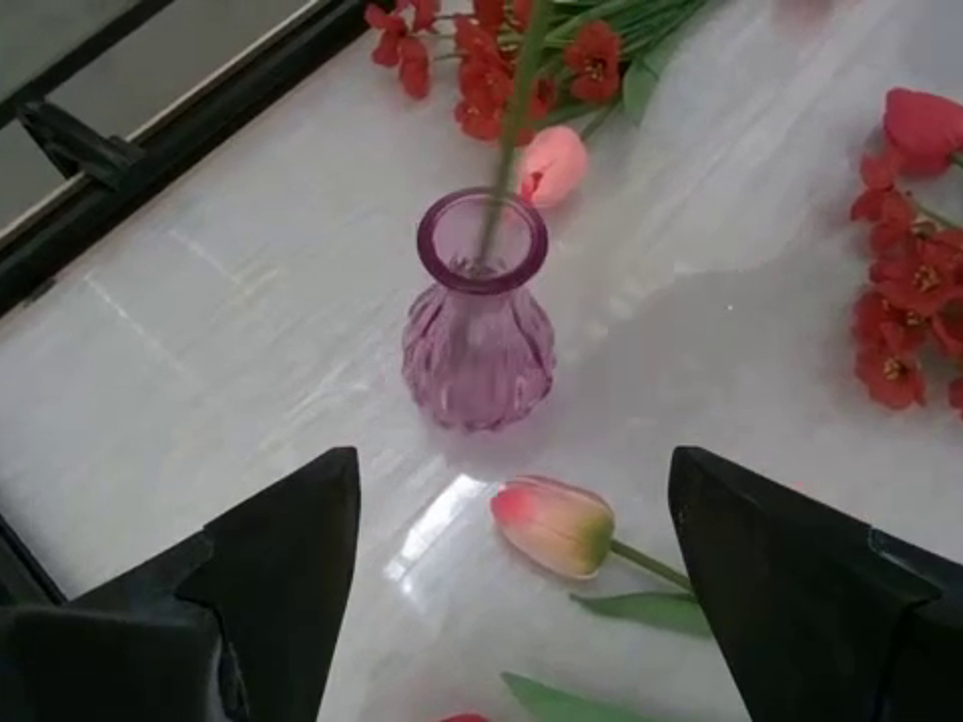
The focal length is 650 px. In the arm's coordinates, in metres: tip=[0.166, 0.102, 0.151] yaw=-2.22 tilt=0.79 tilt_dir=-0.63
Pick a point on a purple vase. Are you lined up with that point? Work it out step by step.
Purple vase: at (480, 317)
Going straight down, the gripper lands at: (495, 588)
Offset right in the picture ≈ -0.004 m
Offset up in the picture ≈ 0.072 m
Picture right, in the arm's axes = (cos(yaw), sin(yaw)) = (cos(-2.22), sin(-2.22)) = (-0.605, -0.797)
Picture up, in the arm's axes = (-sin(yaw), cos(yaw)) = (0.797, -0.605)
Move = offset right * picture right + offset up * picture up = -0.004 * (-0.605, -0.797) + 0.072 * (0.797, -0.605) = (0.060, -0.040) m
New position = tip + move = (0.166, 0.102) + (0.060, -0.040) = (0.226, 0.062) m
Distance to move = sqrt(0.060^2 + (-0.040)^2) = 0.072 m
Lined up (within 0.02 m)? 0.072 >= 0.02, so no
